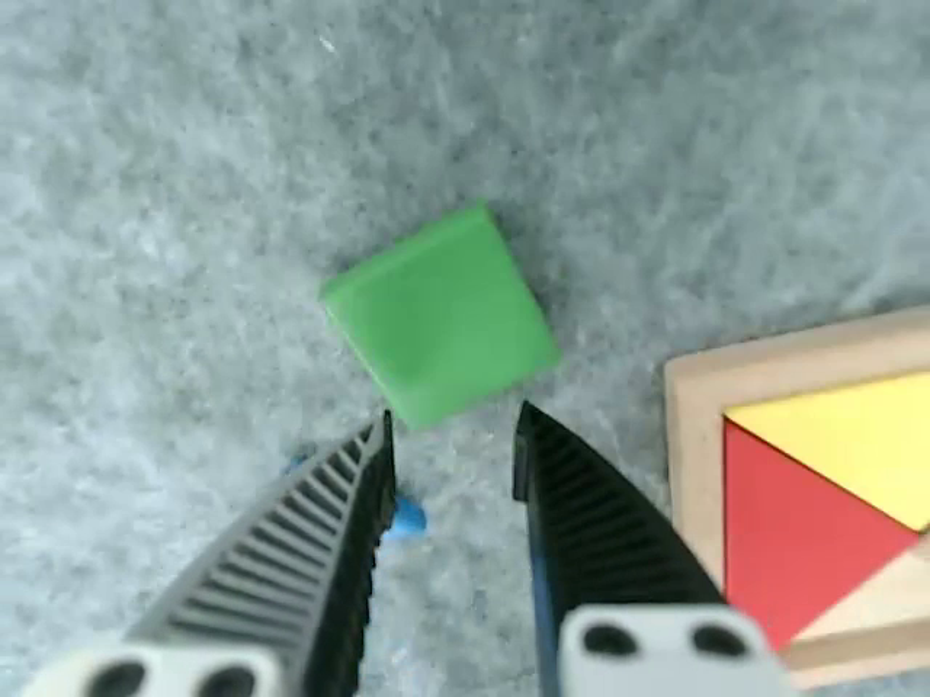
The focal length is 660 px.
Judging by the image, how wide do you think the green square at pixel (439, 312) is?

I'd estimate 38 millimeters.

Say the depth of the green square at pixel (439, 312).

Looks like 133 millimeters.

